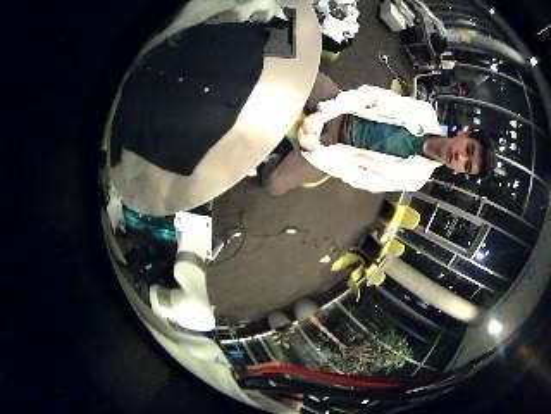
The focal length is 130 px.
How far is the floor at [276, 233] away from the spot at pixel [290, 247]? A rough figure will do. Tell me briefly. The distance from the floor at [276, 233] to the spot at pixel [290, 247] is 32 cm.
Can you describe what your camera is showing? A sideways fisheye view shows a seated person in a pale jacket near a table with a dark top, with yellow chairs, a white robot-arm-like object and large windows around the room.
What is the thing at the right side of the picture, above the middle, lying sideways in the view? It is a person with dark hair wearing a pale jacket over a green top.
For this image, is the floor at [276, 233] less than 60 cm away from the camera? nope
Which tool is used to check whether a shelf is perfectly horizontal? A spirit level
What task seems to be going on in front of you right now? No clear task; someone is sitting
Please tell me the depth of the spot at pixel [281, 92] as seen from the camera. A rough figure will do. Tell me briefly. The range from the camera to the spot at pixel [281, 92] is 29 cm.
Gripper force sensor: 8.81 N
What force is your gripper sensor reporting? The gripper force sensor reads 8.81 N.
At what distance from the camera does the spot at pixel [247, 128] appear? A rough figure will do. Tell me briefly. From the lens, the spot at pixel [247, 128] is about 28 cm away.
